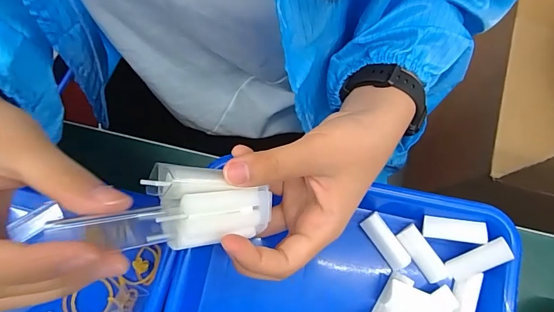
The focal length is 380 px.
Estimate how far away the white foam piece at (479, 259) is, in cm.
28.5
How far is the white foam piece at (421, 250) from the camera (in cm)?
29.7
